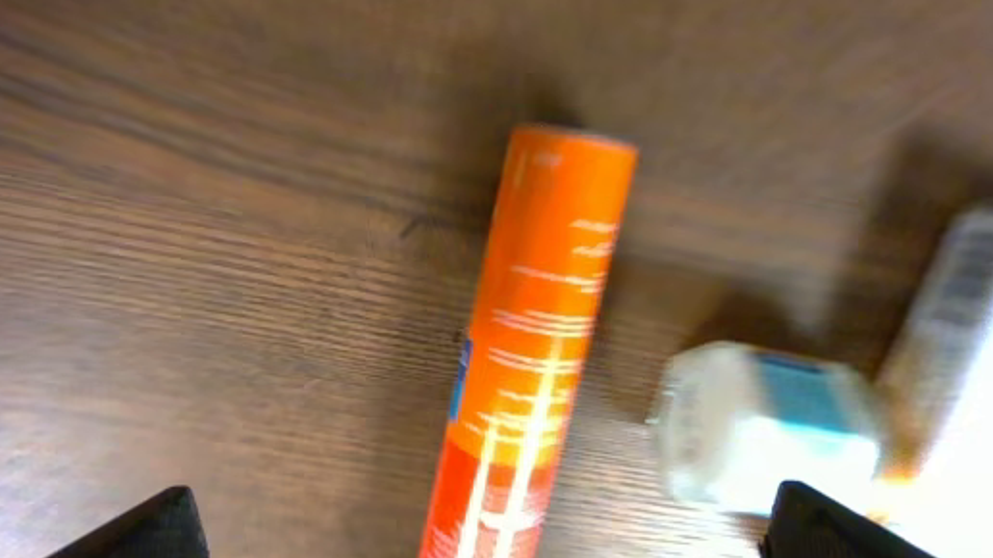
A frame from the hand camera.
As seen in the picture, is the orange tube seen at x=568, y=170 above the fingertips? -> yes
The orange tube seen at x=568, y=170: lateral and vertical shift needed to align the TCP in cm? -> right: 1.7, then up: 3.8
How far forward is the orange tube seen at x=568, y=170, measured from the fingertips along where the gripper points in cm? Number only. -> 6.2
